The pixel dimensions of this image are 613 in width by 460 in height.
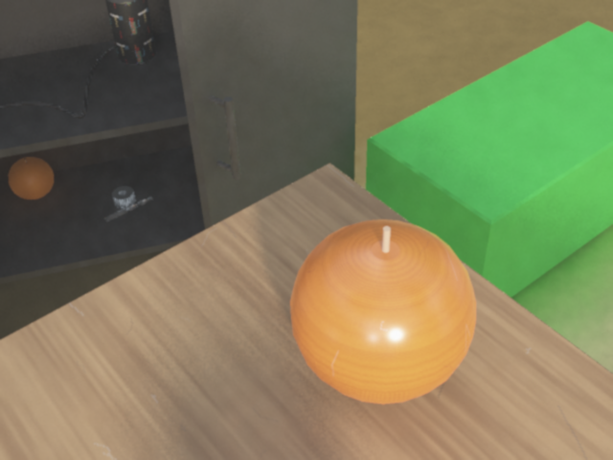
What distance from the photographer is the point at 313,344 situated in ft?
0.931

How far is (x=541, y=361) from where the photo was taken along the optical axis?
32.3 cm

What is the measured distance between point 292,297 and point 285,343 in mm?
41

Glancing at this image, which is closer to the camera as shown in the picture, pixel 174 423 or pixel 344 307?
pixel 344 307

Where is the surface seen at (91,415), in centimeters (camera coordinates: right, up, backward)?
(-8.2, -7.1, -31.1)

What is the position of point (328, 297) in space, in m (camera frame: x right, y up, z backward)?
(0.007, -0.023, -0.278)

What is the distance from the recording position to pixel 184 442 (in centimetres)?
30.1

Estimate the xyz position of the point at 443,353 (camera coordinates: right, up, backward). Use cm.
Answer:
(4.7, -4.2, -27.8)

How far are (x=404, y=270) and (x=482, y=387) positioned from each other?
71mm

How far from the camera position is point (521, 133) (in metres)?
1.287

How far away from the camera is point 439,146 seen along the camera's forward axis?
4.166 ft

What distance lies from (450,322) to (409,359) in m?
0.019

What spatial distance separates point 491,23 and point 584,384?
1.791 metres

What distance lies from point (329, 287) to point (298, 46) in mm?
878

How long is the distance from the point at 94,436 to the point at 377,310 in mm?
120

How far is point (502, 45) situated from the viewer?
1905 mm

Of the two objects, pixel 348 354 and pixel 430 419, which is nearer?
pixel 348 354

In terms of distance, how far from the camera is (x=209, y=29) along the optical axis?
0.943 m

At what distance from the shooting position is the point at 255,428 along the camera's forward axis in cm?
30.5

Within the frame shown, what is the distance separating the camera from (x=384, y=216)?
388 millimetres
